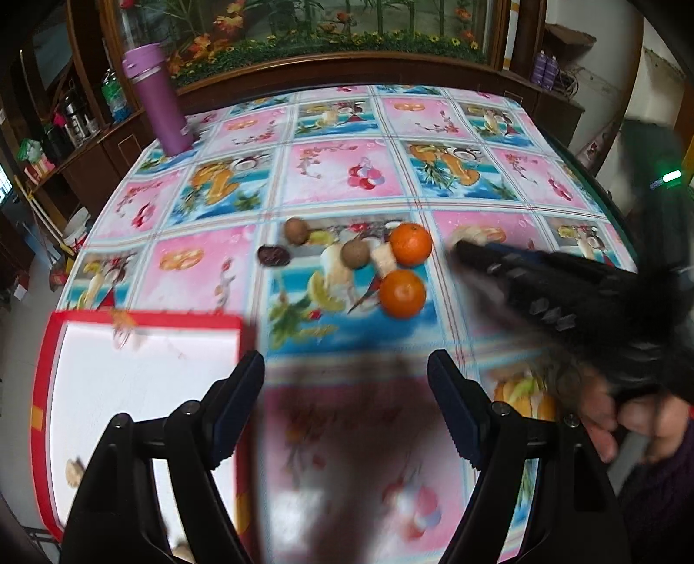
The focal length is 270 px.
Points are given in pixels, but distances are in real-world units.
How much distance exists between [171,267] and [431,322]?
0.237 meters

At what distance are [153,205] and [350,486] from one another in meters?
0.376

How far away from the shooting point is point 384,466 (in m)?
0.131

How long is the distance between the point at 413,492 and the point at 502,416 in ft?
0.332

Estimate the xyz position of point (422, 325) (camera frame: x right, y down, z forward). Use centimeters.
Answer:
(5.4, 3.1, 18.2)

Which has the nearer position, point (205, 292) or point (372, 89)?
point (205, 292)

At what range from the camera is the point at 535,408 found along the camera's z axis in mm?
141

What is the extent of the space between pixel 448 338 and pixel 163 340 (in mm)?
218

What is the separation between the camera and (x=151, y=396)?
0.148 metres

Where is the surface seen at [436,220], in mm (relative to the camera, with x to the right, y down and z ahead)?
(83, -58, 235)

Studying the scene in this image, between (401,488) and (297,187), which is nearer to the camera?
(401,488)

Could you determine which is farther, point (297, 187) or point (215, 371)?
point (297, 187)

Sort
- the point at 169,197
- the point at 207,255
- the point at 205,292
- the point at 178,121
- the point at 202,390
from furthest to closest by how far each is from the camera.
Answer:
the point at 178,121 → the point at 169,197 → the point at 207,255 → the point at 205,292 → the point at 202,390

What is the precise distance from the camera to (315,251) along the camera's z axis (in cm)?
22.0

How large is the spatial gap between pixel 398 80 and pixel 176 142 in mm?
1026

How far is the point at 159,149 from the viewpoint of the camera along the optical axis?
0.364 meters

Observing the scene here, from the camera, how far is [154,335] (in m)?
0.175

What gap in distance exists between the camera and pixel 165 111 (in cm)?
28.8

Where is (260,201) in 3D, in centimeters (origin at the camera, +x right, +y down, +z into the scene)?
(-8.9, -8.4, 25.9)

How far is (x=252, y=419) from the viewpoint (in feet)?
0.488

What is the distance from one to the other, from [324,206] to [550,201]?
0.284 m

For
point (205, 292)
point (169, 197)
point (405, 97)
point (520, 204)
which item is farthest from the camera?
point (405, 97)

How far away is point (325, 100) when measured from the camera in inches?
15.46
